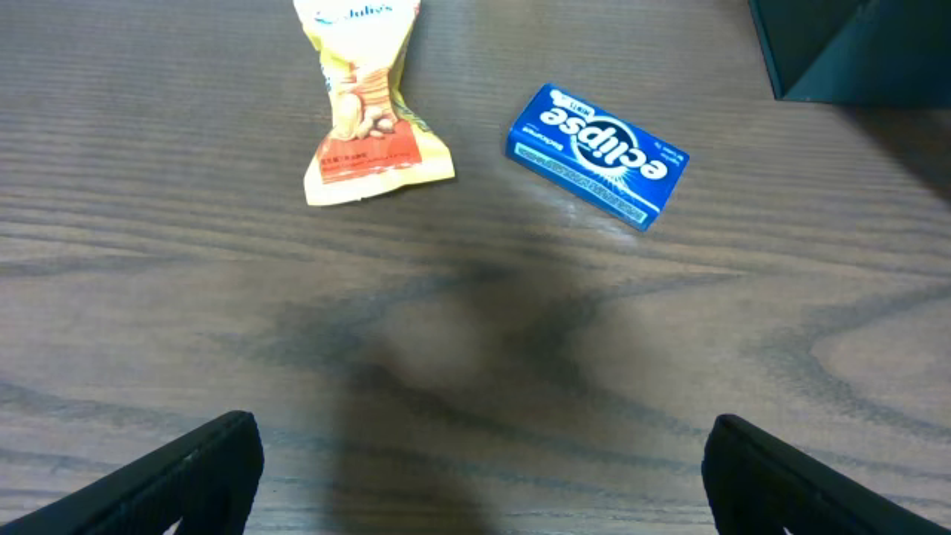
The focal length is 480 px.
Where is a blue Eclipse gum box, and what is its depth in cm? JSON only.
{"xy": [583, 147], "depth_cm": 21.5}
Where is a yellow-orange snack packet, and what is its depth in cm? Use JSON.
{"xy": [381, 150], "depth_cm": 21.0}
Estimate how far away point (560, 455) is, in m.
0.187
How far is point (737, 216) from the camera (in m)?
0.232
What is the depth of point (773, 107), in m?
0.260
